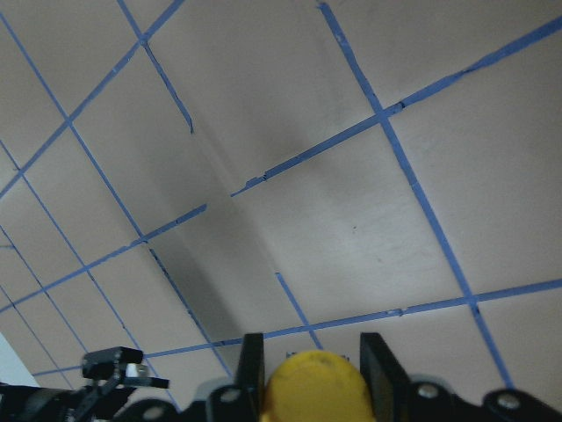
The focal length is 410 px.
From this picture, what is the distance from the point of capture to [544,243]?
0.42m

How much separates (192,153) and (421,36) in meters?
0.35

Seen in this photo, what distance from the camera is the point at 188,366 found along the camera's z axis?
2.788 ft

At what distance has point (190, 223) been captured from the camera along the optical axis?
2.168ft

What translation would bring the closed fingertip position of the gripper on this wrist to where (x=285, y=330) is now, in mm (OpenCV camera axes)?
(-11, 138, 501)

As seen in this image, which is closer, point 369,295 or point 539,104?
point 539,104

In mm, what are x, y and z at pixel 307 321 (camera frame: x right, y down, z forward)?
(33, 174, 627)

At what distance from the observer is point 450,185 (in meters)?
0.44

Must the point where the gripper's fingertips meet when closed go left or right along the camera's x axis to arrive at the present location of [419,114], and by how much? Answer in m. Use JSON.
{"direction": "right", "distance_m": 0.128}

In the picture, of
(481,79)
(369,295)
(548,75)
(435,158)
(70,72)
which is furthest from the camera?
(70,72)

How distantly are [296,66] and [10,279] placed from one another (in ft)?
3.48

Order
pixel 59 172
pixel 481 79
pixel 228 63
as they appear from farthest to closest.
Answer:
pixel 59 172 → pixel 228 63 → pixel 481 79

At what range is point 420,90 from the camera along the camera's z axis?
414 mm

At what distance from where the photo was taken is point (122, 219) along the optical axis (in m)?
0.74

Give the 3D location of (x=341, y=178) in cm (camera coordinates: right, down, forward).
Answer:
(6.8, -3.6, 49.9)

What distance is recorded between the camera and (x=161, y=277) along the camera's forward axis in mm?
764

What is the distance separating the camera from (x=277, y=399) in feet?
0.46

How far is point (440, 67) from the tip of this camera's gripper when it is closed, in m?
0.34

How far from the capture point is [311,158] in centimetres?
50.6

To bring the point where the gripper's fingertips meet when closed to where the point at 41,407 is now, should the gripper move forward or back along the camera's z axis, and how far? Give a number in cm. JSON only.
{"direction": "forward", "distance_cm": 20.3}

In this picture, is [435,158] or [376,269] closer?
[435,158]

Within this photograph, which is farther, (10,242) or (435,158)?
(10,242)

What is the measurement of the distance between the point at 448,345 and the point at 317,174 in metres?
0.28

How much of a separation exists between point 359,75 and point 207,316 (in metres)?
0.51

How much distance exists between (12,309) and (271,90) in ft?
3.72

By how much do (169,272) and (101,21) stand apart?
0.42 m

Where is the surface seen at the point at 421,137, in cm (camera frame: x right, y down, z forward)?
(14.4, -7.5, 43.3)
